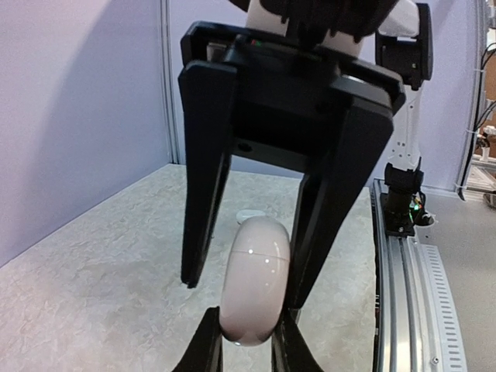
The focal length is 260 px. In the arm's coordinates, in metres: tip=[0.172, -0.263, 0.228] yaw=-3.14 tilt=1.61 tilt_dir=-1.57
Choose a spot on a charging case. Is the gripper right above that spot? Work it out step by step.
Charging case: at (256, 271)
Where the gripper would land: (246, 318)
Error right in the picture ≈ 0.003 m
Error up in the picture ≈ -0.004 m
Picture right, in the arm's axes = (cos(yaw), sin(yaw)) = (cos(-3.14), sin(-3.14)) = (-1.000, -0.002)
Picture up, in the arm's axes = (-sin(yaw), cos(yaw)) = (0.002, -1.000)
Move = error right × picture right + error up × picture up = 0.003 × (-1.000, -0.002) + (-0.004) × (0.002, -1.000) = (-0.003, 0.004) m
Target = tip + move = (0.172, -0.263) + (-0.003, 0.004) = (0.169, -0.259) m
Distance to move = √((-0.003)² + 0.004²) = 0.005 m
Lined up (within 0.02 m)? 0.005 < 0.02, so yes
